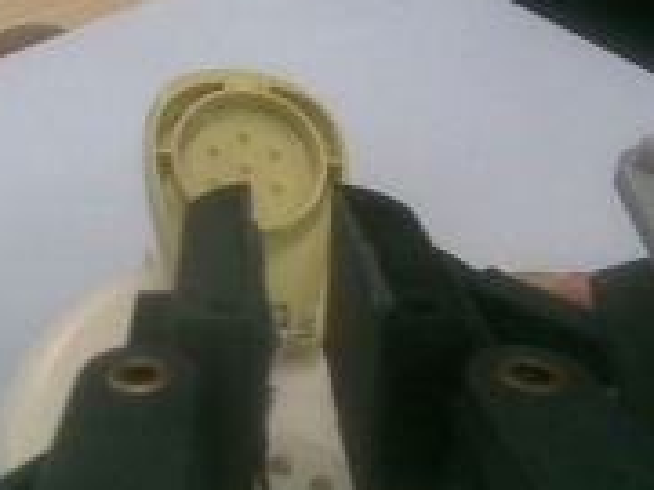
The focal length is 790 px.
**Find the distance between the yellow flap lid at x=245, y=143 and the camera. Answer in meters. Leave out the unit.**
0.134

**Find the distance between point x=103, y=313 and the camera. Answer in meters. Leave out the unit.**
0.114

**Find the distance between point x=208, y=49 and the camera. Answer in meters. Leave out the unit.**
0.389

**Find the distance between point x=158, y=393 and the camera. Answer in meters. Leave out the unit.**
0.066

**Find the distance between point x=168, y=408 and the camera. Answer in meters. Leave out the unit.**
0.065

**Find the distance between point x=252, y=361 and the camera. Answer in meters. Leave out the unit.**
0.077

